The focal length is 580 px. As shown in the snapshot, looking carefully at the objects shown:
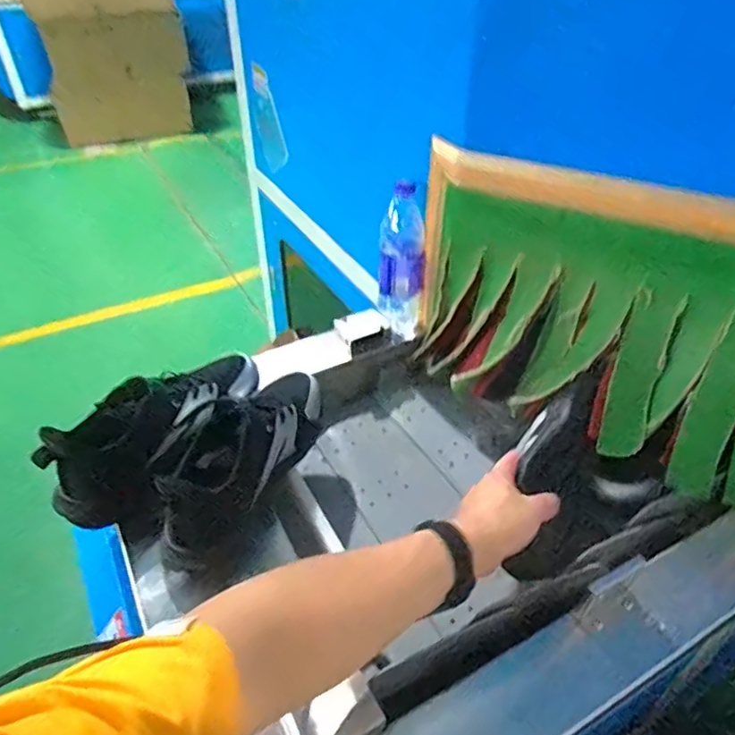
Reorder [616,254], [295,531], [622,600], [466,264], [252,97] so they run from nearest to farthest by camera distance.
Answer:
[622,600] → [295,531] → [616,254] → [466,264] → [252,97]

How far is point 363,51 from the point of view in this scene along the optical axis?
136.6cm

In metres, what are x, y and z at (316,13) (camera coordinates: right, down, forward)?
(-0.105, -0.730, 1.196)

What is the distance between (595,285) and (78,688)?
661 mm

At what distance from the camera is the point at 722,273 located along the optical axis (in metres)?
0.641

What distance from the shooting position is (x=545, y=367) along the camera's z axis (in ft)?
2.557

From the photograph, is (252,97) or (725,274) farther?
(252,97)

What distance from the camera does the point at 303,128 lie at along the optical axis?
61.99 inches

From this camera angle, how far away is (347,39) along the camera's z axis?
51.97 inches

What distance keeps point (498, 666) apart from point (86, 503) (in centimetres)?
44.0

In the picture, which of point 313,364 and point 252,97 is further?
point 252,97

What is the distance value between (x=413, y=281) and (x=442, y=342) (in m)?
0.103

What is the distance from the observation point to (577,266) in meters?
0.723

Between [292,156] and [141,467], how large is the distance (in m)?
1.220

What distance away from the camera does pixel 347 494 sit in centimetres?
74.4

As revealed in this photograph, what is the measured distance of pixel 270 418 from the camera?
0.629 meters

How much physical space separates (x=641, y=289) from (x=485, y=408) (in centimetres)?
25.9

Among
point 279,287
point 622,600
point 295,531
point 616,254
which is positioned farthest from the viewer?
point 279,287

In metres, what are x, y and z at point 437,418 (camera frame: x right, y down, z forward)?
(0.102, 0.075, 0.842)

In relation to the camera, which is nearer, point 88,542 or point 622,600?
point 622,600

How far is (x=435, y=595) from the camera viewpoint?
46.4 centimetres

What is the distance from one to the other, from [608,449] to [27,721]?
0.597 metres

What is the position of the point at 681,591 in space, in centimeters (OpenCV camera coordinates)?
(31.7, 22.6, 58.1)
